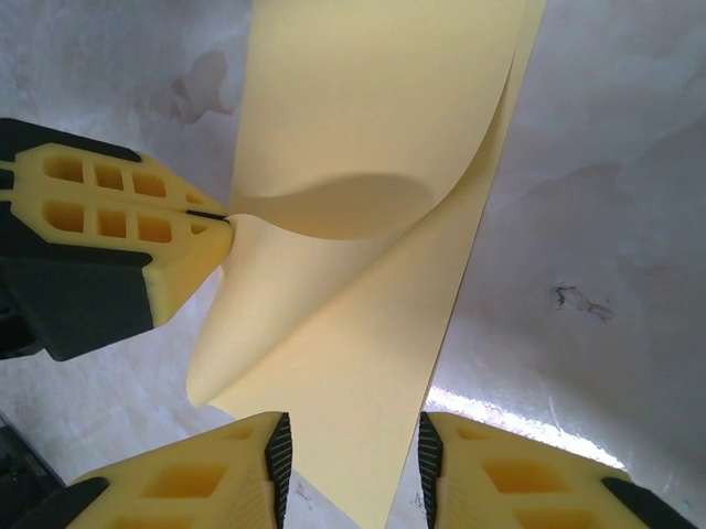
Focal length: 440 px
Depth-wise, which is further back, the spot at <667, 46> or the spot at <364, 244>?
1. the spot at <667, 46> 2. the spot at <364, 244>
2. the spot at <364, 244>
Of the spot at <525, 86> and the spot at <291, 148>, which sits deeper in the scene?
1. the spot at <525, 86> 2. the spot at <291, 148>
2. the spot at <291, 148>
Distance from the spot at <532, 462> to the spot at <291, 148>?
1. 2.7 inches 2. 4.8 inches 3. 8.4 inches
2. 4.8 inches
